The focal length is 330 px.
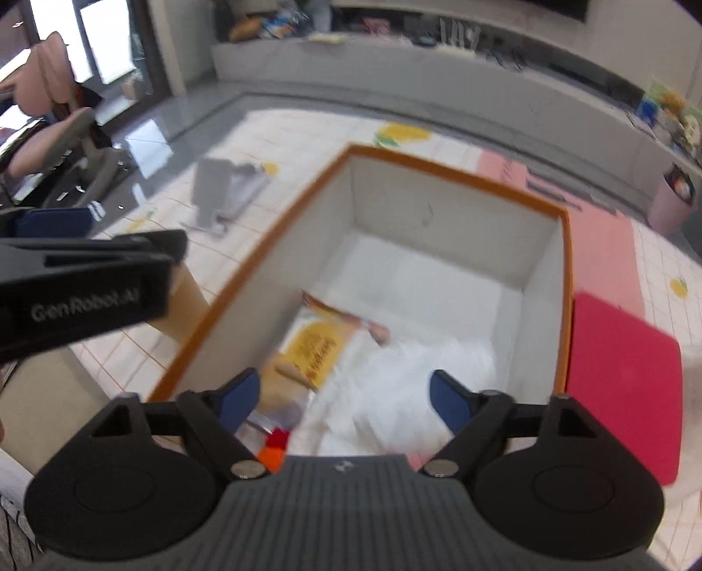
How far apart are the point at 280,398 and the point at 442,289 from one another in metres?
0.181

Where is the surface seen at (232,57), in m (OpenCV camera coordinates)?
(-0.736, -1.534, 1.627)

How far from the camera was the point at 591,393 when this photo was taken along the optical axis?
140mm

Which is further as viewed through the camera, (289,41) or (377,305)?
(289,41)

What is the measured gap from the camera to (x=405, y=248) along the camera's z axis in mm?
339

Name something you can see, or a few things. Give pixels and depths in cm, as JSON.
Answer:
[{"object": "orange-rimmed white box", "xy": [456, 176], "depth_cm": 25.7}, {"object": "yellow snack packet", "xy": [314, 352], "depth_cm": 24.7}]

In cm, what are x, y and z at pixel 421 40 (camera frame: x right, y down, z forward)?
(37.6, -126.4, 124.7)

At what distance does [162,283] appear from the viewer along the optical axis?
0.105 meters

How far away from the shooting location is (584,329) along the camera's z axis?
0.162 m

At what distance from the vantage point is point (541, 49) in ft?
3.473

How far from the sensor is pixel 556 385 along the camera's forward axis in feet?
0.496

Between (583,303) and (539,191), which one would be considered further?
(539,191)

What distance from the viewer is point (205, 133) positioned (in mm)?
1345

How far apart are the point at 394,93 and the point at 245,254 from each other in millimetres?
1516

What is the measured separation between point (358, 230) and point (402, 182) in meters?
0.087

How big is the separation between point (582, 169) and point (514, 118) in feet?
1.305

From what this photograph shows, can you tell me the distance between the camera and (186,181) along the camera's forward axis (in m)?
0.443
